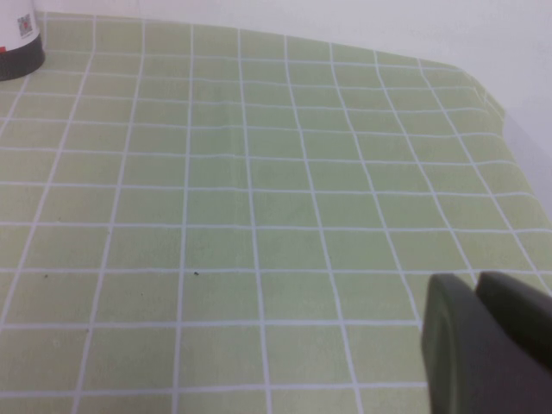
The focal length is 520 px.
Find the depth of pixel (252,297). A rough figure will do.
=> About 13 in.
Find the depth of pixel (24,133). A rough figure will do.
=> About 16 in.
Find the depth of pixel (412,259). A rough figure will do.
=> About 15 in.
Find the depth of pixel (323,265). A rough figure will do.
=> About 14 in.
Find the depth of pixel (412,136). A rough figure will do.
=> About 19 in.
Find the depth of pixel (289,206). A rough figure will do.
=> About 15 in.
